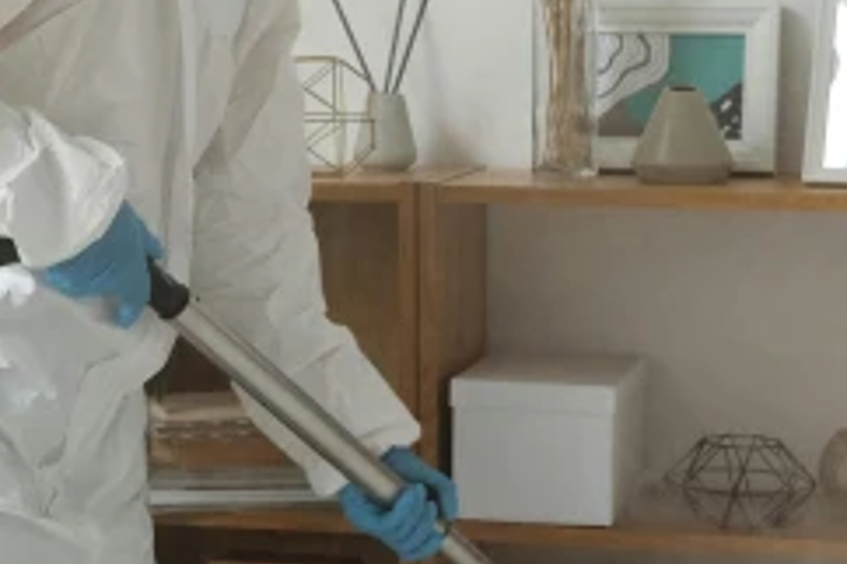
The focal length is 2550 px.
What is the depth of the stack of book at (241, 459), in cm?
264.3
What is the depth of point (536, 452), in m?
2.568
